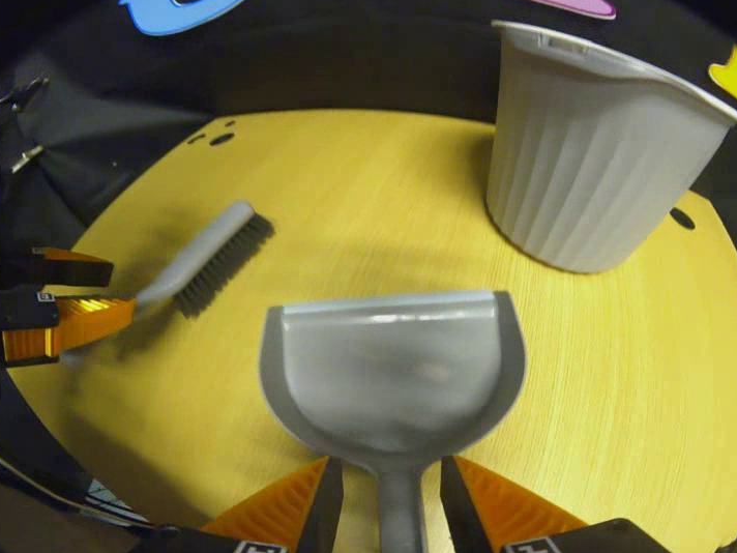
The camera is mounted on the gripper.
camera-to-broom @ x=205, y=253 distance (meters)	0.302
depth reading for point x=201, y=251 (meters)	0.300
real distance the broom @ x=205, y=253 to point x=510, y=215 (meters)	0.313
